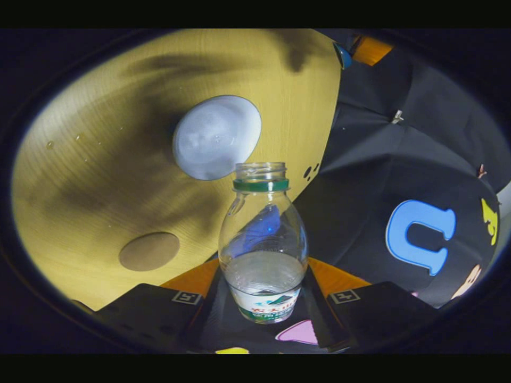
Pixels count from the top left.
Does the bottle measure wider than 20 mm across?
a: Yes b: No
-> a
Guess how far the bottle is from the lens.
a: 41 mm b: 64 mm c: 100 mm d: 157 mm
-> c
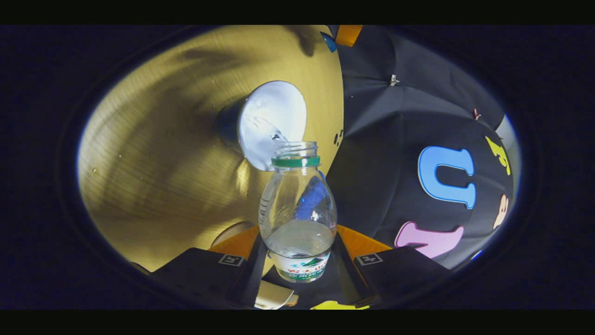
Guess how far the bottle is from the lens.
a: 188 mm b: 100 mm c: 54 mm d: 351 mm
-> b
